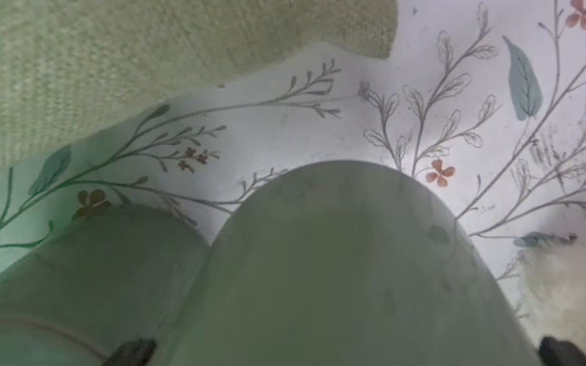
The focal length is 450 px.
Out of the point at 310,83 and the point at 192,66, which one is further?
the point at 310,83

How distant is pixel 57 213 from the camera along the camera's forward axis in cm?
21.6

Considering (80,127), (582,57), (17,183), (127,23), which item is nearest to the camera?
(127,23)

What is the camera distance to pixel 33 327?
0.435 feet

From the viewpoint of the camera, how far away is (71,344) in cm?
13.3

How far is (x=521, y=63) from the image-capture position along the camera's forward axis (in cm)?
17.8

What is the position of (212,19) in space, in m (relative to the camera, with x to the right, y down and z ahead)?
(-0.018, -0.036, 0.102)

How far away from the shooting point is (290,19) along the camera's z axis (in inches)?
4.15

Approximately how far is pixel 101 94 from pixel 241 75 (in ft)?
0.11

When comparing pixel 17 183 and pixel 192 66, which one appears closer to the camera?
pixel 192 66

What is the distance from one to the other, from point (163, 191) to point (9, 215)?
69mm

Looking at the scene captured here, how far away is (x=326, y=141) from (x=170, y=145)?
2.67 inches

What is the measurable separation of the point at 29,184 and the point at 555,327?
231 millimetres

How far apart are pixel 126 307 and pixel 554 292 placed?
163 mm

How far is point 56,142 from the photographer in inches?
5.07

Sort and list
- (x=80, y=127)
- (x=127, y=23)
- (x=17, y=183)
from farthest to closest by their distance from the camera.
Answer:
(x=17, y=183) > (x=80, y=127) > (x=127, y=23)

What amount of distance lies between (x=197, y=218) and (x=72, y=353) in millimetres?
86

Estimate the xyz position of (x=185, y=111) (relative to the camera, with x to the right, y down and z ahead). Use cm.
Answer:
(-4.5, -3.0, 19.7)

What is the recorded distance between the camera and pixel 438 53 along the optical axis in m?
0.18

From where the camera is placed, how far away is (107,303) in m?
0.15

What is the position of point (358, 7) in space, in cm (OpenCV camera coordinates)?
(1.8, -4.4, 11.2)

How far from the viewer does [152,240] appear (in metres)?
0.19
